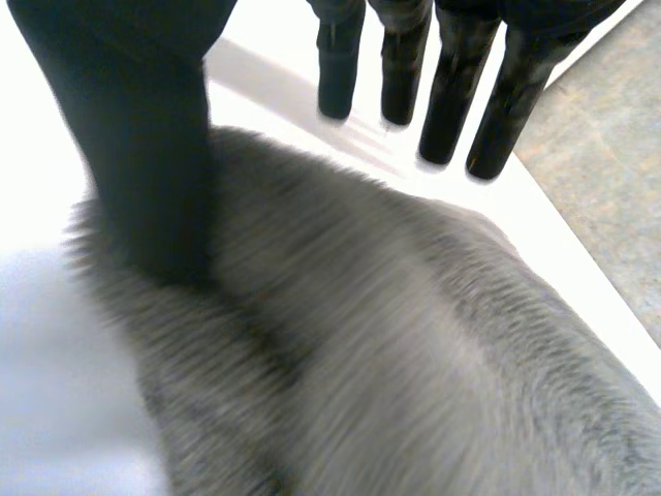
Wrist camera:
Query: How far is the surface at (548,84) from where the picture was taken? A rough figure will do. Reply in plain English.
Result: The surface at (548,84) sits 80 centimetres from the camera.
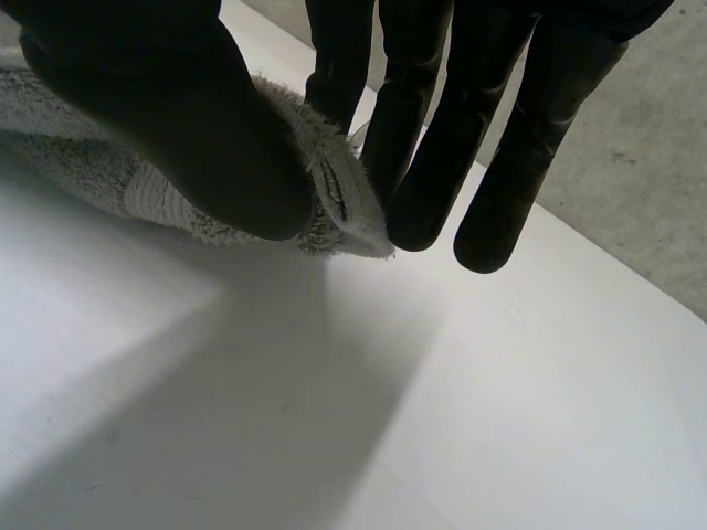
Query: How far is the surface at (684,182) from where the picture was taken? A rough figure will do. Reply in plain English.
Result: The surface at (684,182) sits 54 centimetres from the camera.
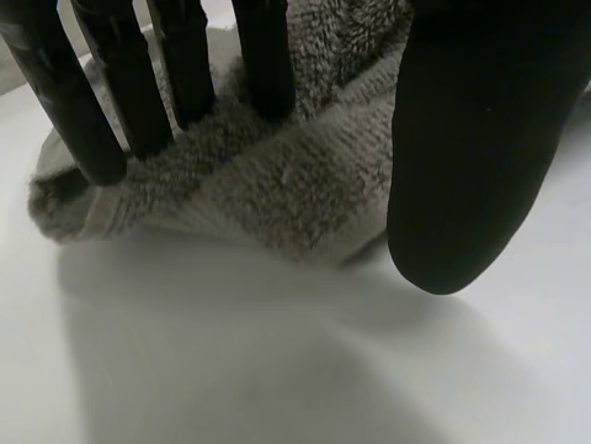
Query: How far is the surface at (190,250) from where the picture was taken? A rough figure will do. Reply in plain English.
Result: The surface at (190,250) sits 31 centimetres from the camera.
